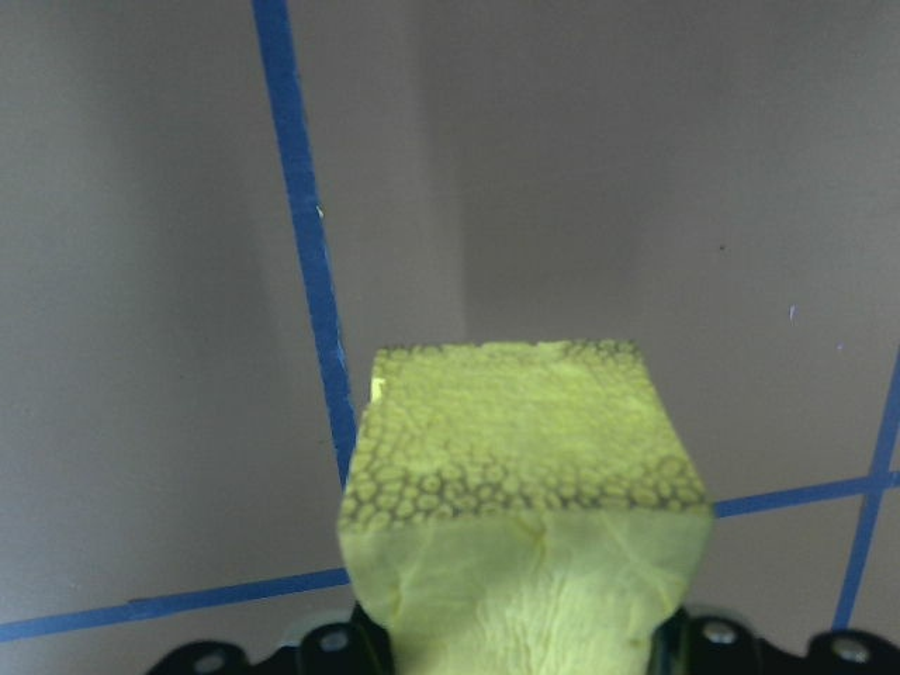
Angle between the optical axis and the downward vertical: 26°
